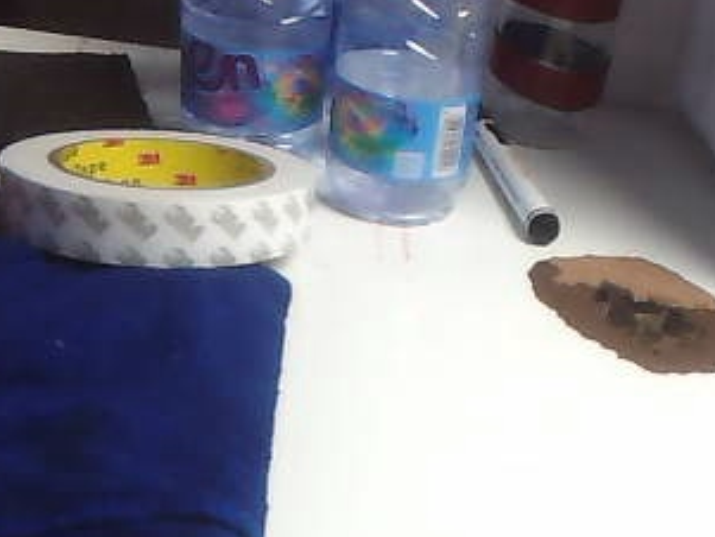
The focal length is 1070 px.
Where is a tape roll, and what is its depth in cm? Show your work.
Pixel: (172, 200)
Edges: (2, 191), (310, 206)
Span in the image = sqrt((310 - 2)^2 + (206 - 191)^2) = 308 px
Actual span ≈ 11.0 cm
Depth = focal length * actual span / span in the image = 1070 * 11.0 / 308 = 38.2 cm
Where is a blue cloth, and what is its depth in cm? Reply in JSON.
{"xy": [8, 440], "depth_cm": 28.6}
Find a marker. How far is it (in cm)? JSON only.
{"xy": [535, 219], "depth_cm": 50.4}
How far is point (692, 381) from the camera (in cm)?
42.2
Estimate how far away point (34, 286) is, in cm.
36.0
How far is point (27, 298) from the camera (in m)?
0.353
